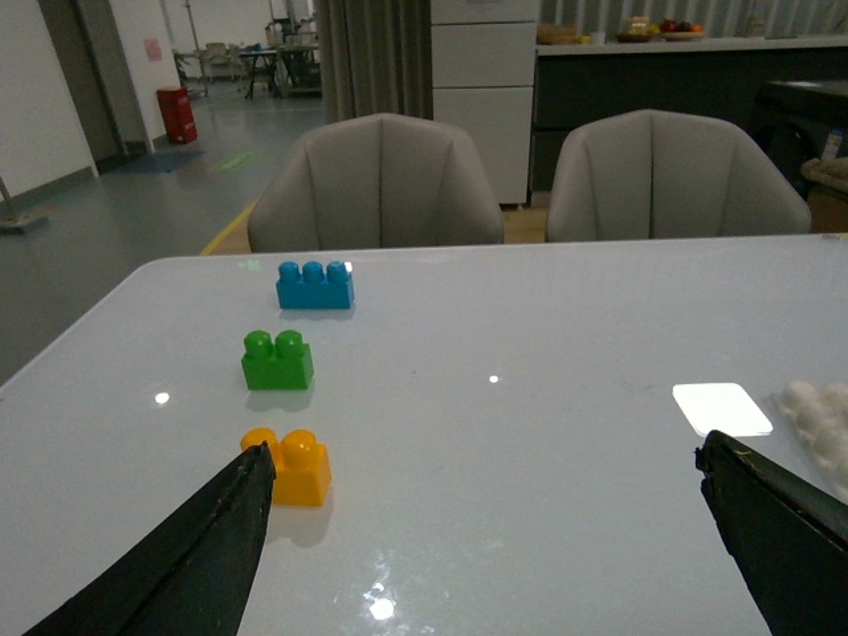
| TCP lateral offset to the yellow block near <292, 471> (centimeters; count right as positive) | -11 |
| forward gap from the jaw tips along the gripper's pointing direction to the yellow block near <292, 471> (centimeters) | 21 |
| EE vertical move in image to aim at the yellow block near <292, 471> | down |
